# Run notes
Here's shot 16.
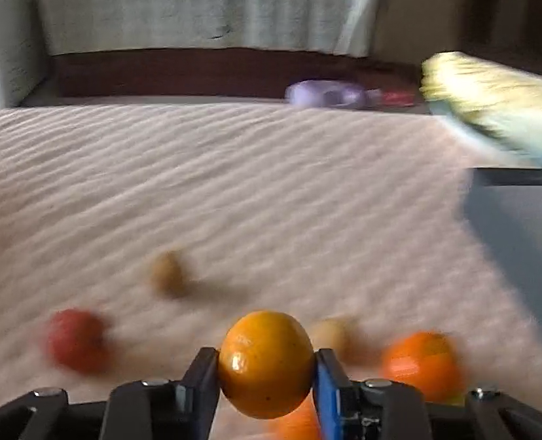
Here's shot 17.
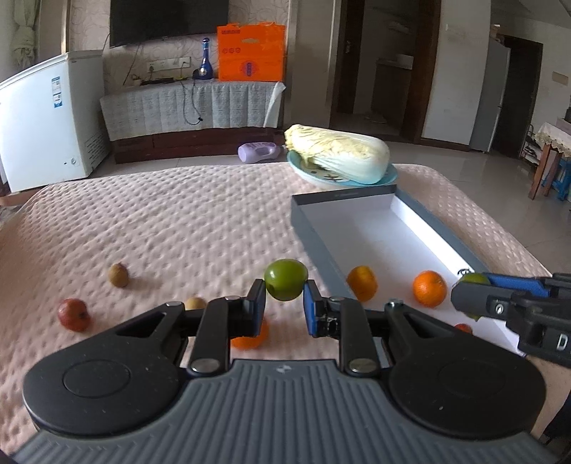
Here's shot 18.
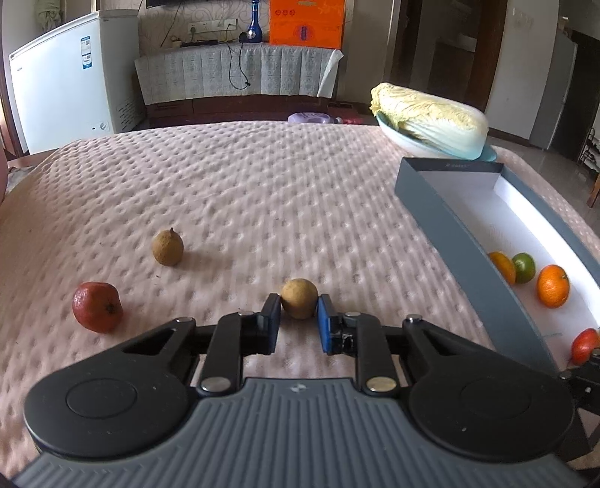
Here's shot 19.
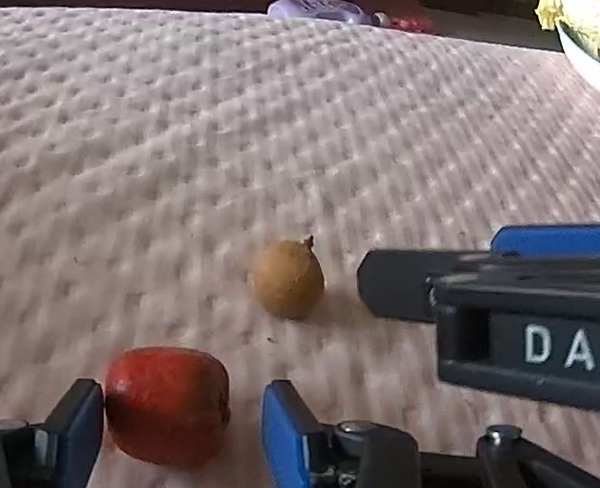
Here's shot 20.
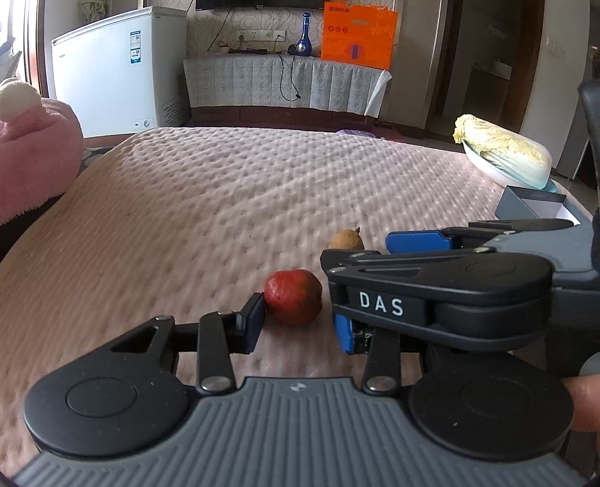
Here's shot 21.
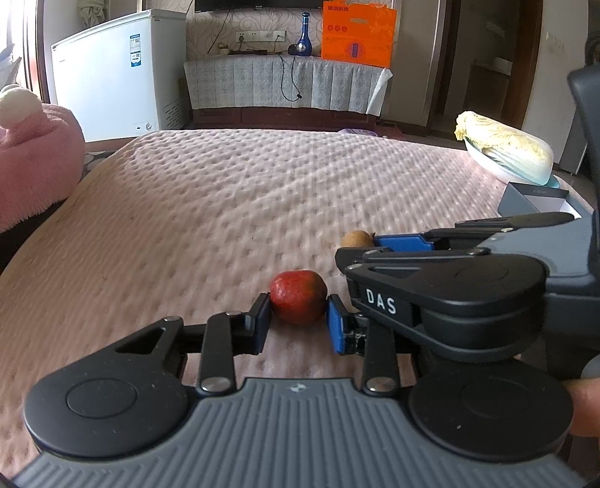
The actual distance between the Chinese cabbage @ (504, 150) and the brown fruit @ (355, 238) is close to 37.2cm.
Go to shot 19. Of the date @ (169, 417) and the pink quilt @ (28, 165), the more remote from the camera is the pink quilt.
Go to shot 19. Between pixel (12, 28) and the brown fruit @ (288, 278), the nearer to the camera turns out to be the brown fruit @ (288, 278).
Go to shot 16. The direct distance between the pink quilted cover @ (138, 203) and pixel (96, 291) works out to 9.8cm.
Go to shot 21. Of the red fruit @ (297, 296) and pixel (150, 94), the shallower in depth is the red fruit @ (297, 296).
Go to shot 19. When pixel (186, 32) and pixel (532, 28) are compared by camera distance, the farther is pixel (532, 28).
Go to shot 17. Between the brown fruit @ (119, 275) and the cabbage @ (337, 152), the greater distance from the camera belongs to the cabbage.
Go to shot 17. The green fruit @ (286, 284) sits 15.2cm from the camera.
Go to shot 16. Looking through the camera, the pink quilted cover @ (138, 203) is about 35.9cm away.
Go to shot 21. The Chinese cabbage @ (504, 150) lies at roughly 35.9cm from the camera.
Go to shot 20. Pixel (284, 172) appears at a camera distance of 31.5cm.
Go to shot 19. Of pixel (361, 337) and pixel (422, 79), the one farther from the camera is pixel (422, 79).
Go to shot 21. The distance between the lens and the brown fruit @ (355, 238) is 19.6cm.
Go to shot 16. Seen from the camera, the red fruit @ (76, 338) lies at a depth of 21.5cm.
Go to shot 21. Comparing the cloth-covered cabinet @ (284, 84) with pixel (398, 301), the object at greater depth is the cloth-covered cabinet @ (284, 84).
